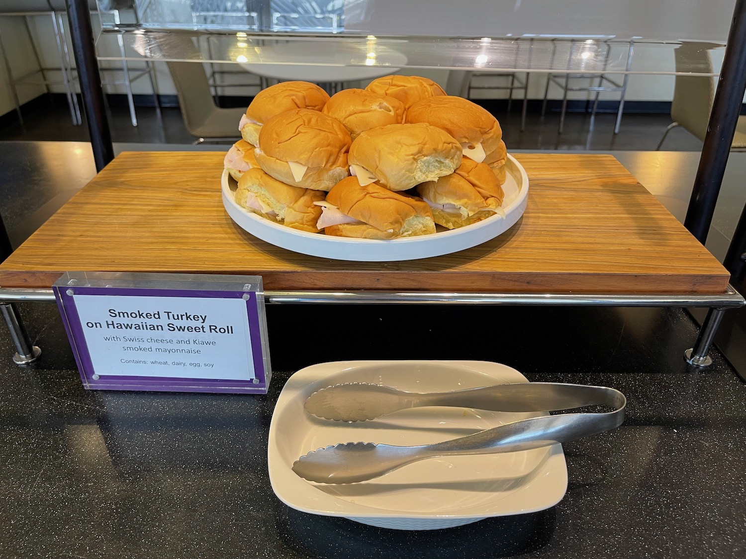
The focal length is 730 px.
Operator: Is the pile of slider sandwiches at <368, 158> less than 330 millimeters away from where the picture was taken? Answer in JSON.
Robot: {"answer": false}
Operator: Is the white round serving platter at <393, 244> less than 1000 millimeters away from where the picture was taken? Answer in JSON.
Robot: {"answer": true}
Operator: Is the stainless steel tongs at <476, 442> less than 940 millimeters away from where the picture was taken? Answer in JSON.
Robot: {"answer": true}
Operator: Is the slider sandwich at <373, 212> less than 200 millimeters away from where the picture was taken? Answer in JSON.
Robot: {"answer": false}
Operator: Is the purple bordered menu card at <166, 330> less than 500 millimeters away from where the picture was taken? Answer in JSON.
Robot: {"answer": false}
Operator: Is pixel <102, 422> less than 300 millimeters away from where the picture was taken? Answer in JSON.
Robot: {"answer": false}
